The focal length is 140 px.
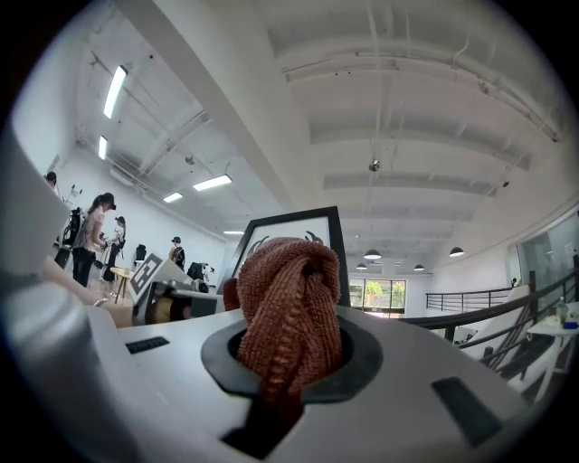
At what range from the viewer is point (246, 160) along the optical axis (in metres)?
1.209

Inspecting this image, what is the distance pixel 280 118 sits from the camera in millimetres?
1319

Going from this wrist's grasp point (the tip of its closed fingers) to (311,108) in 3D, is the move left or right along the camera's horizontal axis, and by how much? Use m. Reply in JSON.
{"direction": "right", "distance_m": 0.331}

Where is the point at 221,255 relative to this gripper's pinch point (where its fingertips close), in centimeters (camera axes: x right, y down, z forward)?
(-443.4, 138.9, 779.4)

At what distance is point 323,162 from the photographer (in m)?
3.004

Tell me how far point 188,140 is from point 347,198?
4.652 metres

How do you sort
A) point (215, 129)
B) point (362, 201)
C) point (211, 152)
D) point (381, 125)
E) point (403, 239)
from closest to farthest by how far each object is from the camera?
point (381, 125), point (215, 129), point (211, 152), point (362, 201), point (403, 239)

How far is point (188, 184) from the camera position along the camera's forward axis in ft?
13.627

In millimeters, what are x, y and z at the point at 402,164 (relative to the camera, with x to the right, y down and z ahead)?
(2555, -1595, 2500)

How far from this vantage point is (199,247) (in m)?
6.582

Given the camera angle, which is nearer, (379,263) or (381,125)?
(381,125)

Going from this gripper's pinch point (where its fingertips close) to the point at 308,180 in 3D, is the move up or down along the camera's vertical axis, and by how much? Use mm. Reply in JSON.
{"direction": "up", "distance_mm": 1012}

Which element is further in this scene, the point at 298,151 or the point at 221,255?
the point at 221,255

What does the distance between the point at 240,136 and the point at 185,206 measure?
21.535 ft

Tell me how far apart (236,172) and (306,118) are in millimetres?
2442

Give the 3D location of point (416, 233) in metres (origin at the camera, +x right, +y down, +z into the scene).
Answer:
(5.218, 0.060, 4.613)

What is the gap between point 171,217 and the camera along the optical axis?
5.186m

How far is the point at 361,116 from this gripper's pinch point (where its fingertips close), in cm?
292.9

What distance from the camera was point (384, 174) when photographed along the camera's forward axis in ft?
9.591

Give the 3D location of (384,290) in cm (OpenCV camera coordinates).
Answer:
(519.7, 333.0, 661.6)

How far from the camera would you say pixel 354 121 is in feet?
6.351

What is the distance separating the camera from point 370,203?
152.55 inches

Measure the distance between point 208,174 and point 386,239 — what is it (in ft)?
24.013

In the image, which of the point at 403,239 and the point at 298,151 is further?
the point at 403,239

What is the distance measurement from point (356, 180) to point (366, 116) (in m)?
1.747

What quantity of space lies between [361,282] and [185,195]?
987.2 centimetres

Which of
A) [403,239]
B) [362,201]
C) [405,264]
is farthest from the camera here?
[405,264]
